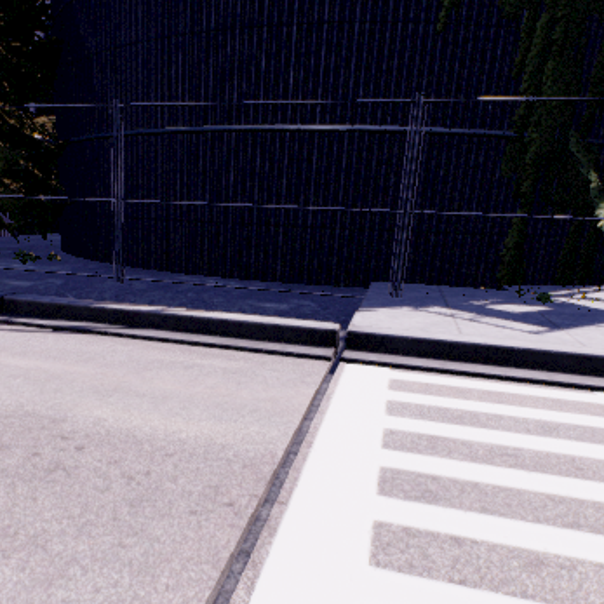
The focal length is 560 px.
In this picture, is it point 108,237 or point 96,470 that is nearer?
point 96,470

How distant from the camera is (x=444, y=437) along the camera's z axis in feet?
13.7

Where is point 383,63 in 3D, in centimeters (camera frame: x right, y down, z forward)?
(137, -420, 1103)

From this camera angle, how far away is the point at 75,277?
1065 cm

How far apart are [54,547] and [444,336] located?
4927mm

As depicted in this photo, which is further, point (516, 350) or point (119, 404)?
point (516, 350)

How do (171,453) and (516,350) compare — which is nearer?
(171,453)

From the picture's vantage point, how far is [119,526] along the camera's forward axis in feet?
8.41

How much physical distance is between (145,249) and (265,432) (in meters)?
9.61

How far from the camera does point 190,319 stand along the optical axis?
6742mm

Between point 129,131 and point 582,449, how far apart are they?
37.0 ft

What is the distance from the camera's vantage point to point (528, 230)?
1208 centimetres

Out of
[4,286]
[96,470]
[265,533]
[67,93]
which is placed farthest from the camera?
[67,93]

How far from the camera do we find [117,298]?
28.9 ft

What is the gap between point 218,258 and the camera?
12.0 metres

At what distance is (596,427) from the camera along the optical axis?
470 cm

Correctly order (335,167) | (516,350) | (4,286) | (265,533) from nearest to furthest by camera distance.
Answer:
(265,533)
(516,350)
(4,286)
(335,167)

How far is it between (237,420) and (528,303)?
22.6ft

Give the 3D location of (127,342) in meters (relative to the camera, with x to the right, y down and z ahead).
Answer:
(-2.05, 0.47, 6.31)

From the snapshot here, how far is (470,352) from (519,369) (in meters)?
0.50

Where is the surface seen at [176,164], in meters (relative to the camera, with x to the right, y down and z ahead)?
(-2.72, -2.86, 12.03)

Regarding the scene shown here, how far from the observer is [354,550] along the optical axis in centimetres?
260

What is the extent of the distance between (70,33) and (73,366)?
11.7m
